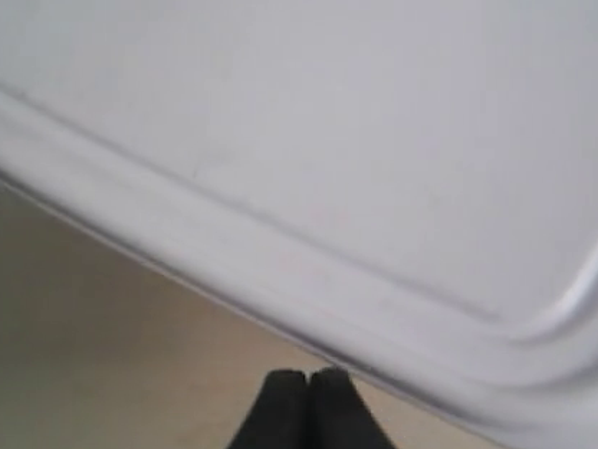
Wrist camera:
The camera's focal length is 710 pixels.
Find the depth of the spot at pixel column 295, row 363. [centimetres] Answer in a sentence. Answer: The depth is 18.8 cm.
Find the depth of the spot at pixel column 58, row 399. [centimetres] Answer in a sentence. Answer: The depth is 20.4 cm.
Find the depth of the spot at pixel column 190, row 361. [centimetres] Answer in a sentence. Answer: The depth is 19.6 cm.
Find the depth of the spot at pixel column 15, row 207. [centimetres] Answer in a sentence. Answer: The depth is 22.5 cm.
